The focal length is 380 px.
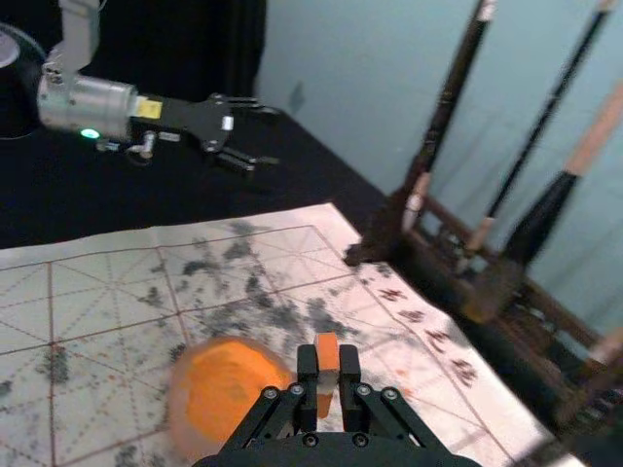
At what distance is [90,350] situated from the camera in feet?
0.99

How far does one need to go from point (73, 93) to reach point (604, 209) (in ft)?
1.65

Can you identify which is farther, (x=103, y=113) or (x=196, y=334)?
(x=103, y=113)

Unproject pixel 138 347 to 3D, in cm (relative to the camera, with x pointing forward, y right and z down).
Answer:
(31.2, -13.9, 9.4)

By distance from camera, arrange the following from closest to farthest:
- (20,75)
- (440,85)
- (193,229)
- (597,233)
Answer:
(20,75) → (597,233) → (193,229) → (440,85)

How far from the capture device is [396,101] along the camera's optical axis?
571 millimetres

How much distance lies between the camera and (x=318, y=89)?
74.2cm

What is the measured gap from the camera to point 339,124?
27.53 inches

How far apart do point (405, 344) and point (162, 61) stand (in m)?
0.80

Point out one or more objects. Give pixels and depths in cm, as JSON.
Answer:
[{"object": "dish", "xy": [226, 392], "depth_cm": 28.0}, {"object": "block", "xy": [328, 368], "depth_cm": 14.7}]

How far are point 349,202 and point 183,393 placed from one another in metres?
0.37

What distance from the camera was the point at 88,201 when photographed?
0.46 metres

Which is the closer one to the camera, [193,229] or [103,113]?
[103,113]

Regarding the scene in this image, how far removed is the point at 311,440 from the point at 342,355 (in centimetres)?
5.0

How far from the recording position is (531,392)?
1.120 feet

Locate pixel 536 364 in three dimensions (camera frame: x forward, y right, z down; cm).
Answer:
(30.1, 18.0, 10.4)

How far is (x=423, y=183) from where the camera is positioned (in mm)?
382

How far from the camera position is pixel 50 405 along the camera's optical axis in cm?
26.2
